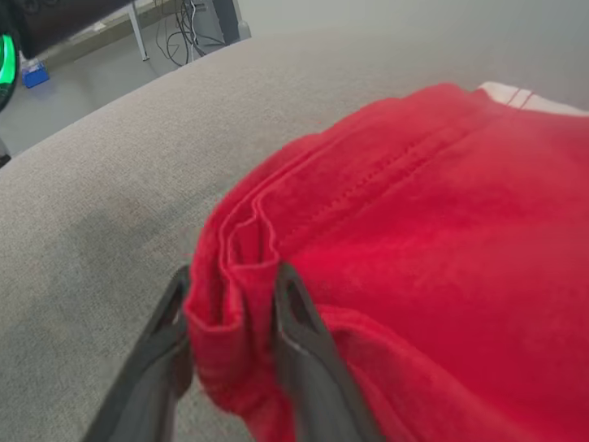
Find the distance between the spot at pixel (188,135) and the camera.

11.8 in.

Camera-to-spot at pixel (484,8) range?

23.0 in.

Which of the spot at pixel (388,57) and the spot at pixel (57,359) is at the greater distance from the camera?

The spot at pixel (388,57).

